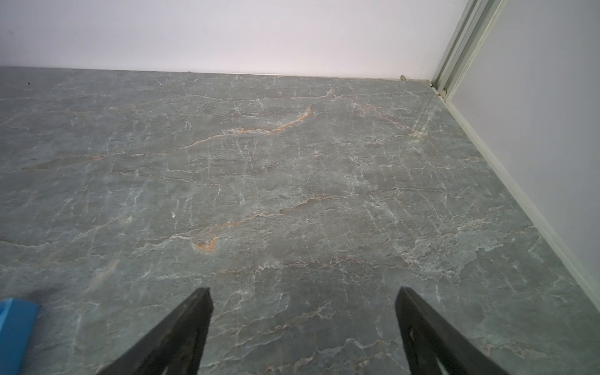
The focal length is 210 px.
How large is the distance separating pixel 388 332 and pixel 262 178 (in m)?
0.162

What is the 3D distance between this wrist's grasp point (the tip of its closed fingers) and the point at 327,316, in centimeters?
6.6

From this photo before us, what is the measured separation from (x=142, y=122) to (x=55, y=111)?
13.5cm

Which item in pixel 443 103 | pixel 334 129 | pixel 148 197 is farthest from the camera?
pixel 443 103

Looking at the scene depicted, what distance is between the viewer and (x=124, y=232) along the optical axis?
0.183m

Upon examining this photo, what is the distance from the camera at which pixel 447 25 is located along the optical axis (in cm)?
35.0

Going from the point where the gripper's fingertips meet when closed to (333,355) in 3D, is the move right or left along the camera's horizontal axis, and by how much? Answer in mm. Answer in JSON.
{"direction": "right", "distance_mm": 20}

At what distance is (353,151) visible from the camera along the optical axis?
0.251 m

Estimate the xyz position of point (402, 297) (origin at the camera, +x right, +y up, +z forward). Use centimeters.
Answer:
(4.6, -4.9, 9.7)

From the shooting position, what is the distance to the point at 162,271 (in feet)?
0.539

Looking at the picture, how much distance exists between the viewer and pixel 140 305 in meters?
0.150

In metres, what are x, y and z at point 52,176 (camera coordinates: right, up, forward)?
(-0.264, 0.006, 0.222)

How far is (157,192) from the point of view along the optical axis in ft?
0.691

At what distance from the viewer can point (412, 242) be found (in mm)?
182

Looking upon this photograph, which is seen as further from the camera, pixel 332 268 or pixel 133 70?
pixel 133 70

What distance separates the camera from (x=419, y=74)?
0.397 metres

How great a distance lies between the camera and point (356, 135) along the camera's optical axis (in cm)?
27.0

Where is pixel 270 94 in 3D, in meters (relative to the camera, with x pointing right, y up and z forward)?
(-0.049, 0.127, 0.328)

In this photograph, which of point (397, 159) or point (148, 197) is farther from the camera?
point (397, 159)

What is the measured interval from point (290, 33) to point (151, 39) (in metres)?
0.231

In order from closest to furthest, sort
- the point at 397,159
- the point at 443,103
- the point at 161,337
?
the point at 161,337
the point at 397,159
the point at 443,103

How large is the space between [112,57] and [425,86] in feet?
1.765

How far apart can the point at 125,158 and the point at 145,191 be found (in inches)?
2.41

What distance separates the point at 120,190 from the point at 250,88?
0.221 m

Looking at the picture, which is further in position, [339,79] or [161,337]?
[339,79]

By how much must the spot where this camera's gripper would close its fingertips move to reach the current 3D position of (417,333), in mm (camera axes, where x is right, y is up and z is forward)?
(46, -7, -10)

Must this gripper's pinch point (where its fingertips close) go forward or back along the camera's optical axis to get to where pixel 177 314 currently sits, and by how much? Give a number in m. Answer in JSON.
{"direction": "back", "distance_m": 0.018}
